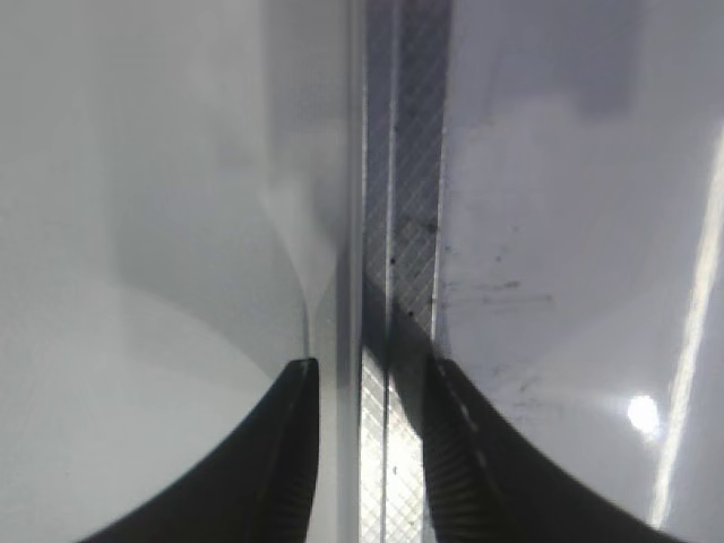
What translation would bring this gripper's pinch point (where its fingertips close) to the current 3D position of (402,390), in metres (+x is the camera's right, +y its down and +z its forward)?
(0.007, -0.001, 0.002)

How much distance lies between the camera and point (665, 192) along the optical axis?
0.117 meters

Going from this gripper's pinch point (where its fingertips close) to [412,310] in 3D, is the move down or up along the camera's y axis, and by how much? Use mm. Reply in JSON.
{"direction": "up", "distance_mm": 20}

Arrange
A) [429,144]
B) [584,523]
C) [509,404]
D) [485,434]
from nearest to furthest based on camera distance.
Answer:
[584,523], [485,434], [429,144], [509,404]

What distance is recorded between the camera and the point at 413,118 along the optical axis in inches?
4.14

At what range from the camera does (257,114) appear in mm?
102

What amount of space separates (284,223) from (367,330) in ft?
0.095

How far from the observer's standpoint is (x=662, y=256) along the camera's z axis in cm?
12.2

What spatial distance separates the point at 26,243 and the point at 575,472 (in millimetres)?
130

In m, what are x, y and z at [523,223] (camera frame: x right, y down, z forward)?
(0.033, -0.006, 0.115)

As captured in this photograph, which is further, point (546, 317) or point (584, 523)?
point (546, 317)

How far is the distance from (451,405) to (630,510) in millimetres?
81

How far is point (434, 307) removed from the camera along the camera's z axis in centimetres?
11.7

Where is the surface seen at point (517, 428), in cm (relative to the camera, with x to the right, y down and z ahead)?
(3.6, 4.1, 13.0)

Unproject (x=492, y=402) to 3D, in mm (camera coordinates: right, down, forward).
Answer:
(30, 34, 127)

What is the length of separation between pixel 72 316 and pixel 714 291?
5.36 inches

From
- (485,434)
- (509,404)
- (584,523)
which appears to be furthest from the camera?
(509,404)

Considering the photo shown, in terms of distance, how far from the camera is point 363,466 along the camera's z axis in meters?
0.127

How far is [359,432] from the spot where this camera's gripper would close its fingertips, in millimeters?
10

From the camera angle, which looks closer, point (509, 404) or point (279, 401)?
point (279, 401)

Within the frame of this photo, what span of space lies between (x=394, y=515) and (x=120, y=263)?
0.084 metres

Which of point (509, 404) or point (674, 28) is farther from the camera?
point (509, 404)

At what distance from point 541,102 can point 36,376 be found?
0.366ft

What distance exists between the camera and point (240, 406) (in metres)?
0.119

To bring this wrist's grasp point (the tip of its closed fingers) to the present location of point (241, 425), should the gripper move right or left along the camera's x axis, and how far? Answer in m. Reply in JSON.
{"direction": "left", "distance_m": 0.021}

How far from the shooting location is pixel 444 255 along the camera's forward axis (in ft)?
0.374

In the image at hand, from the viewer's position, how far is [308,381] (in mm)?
104
